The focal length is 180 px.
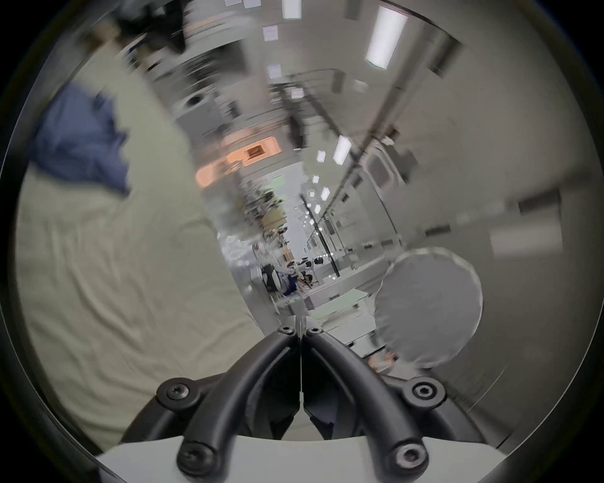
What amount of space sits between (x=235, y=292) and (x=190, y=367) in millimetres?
718

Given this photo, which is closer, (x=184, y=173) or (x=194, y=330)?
(x=194, y=330)

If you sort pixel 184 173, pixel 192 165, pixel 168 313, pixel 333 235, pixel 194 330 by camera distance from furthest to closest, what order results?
pixel 333 235, pixel 192 165, pixel 184 173, pixel 194 330, pixel 168 313

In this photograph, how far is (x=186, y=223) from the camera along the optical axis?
685 millimetres

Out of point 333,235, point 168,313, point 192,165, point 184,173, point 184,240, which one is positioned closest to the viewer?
point 168,313

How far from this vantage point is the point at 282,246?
21.976 feet

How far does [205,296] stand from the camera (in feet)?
2.272

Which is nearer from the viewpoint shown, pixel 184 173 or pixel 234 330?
pixel 184 173

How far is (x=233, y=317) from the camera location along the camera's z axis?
0.927 m

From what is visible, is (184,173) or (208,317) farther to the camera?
(184,173)

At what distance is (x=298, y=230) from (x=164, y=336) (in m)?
6.823

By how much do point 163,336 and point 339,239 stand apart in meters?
6.983

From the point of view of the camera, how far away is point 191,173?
0.819 metres

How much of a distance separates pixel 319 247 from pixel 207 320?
21.577 ft

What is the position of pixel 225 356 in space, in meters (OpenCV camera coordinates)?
(-0.348, 0.518, 0.650)

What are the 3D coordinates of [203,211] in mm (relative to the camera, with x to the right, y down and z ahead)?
(-566, -174, 911)

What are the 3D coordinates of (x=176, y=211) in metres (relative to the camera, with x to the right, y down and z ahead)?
(-0.520, -0.126, 0.612)

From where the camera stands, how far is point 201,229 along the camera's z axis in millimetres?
829

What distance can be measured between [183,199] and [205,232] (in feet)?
0.783

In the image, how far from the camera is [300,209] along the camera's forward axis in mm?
7148

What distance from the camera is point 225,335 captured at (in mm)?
739

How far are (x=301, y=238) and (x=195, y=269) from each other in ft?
21.209

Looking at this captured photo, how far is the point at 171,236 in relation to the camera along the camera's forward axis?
54.4 centimetres
